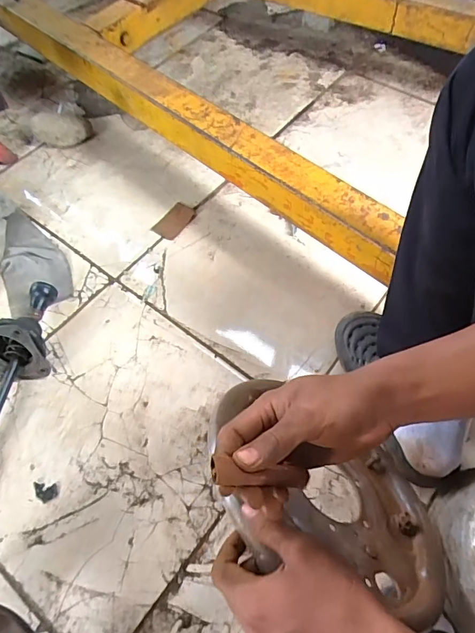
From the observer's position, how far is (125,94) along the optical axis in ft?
2.538

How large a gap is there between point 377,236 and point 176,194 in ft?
1.384

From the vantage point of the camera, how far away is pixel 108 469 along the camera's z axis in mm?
592

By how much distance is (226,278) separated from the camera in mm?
747

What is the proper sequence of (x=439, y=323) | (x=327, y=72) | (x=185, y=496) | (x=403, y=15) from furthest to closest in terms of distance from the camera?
1. (x=327, y=72)
2. (x=403, y=15)
3. (x=185, y=496)
4. (x=439, y=323)

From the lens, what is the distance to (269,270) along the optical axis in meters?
0.763

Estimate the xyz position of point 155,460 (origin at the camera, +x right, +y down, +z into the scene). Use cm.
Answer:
(-11.6, 20.3, 59.8)

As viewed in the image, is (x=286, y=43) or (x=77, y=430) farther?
(x=286, y=43)

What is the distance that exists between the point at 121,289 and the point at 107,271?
4.8 cm

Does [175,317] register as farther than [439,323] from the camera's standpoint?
Yes

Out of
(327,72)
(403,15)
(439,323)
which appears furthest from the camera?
(327,72)

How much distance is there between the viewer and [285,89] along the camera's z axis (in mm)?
1003

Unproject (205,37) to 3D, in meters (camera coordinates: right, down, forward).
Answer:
(-0.083, -0.712, 1.079)

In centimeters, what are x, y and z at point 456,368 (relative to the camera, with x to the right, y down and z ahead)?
(16.4, 3.9, 31.6)

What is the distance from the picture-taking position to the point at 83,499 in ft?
1.873

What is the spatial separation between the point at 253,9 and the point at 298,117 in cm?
40.1

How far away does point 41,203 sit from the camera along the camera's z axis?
2.660 feet

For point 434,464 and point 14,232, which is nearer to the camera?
point 434,464

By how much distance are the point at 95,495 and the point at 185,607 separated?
180 mm

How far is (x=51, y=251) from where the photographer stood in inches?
29.73

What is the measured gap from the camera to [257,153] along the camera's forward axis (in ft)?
2.227

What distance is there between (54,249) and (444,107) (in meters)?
0.638

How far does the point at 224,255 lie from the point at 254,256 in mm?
54
